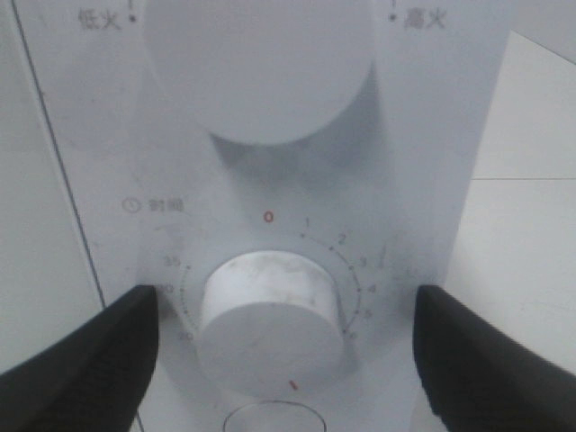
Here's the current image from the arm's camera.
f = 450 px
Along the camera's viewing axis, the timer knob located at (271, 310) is 4.1in out.
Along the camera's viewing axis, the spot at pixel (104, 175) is 4.1in out.
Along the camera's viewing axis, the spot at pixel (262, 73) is 2.9in out.
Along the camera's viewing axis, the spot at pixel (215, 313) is 4.1in out.
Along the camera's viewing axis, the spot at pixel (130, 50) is 3.5in out.
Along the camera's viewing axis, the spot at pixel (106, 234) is 4.4in out.
